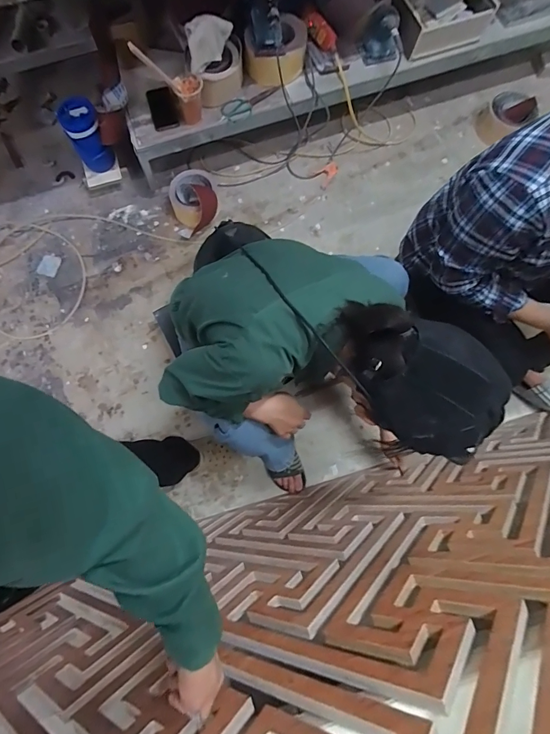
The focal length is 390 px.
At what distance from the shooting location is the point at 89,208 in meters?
1.424

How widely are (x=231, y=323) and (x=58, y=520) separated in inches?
18.16

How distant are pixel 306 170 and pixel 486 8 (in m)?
0.723

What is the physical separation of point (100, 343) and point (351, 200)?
1080 millimetres

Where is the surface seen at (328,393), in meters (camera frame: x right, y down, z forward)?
(0.166, 0.078, 1.294)

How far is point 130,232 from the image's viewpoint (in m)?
1.423

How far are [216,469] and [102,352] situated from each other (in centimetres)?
56.3

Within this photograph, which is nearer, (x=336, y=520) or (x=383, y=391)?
(x=383, y=391)

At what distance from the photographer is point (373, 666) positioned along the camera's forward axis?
20.46 inches

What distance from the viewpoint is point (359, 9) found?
1250mm

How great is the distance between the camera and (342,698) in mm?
484

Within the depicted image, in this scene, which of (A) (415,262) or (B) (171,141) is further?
(B) (171,141)

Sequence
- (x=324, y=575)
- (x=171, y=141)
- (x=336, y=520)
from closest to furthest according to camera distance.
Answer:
(x=324, y=575), (x=336, y=520), (x=171, y=141)

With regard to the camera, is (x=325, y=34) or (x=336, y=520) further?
(x=325, y=34)

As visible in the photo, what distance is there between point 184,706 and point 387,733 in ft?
0.721

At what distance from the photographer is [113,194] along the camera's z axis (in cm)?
144.6

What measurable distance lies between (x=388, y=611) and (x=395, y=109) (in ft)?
5.603

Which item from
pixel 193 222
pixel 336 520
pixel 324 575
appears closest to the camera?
pixel 324 575

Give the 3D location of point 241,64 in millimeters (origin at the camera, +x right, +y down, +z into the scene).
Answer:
(-110, -962, 1141)

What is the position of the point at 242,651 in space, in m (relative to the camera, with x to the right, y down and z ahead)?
(-0.051, 0.406, 0.596)

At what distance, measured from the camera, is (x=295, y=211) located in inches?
57.69

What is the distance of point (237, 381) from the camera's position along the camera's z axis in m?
0.641

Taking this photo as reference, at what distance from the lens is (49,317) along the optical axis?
1.333 metres
